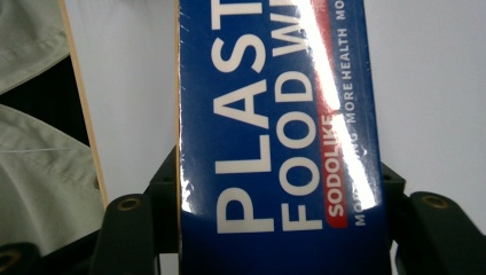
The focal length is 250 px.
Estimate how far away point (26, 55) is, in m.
0.27
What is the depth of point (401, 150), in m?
0.24
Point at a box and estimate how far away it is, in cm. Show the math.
Location: (275, 142)
Edges: (178, 138), (378, 136)
Apparent size = sqrt((378 - 178)**2 + (138 - 136)**2) = 200 px
Real size ~ 5.7 cm
Depth = focal length * real size / apparent size = 250 * 5.7 / 200 = 7.1 cm
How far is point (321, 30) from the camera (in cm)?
7.5
